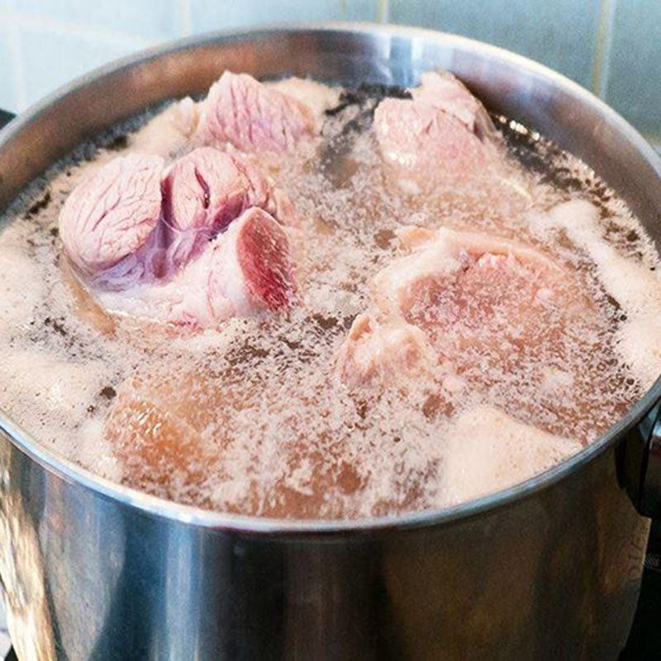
(1) From where this photo was taken, how far away is the pink meat at pixel (462, 308), in cm? Roughly is fine. Tell me briefly.
Solution: 61 centimetres or so.
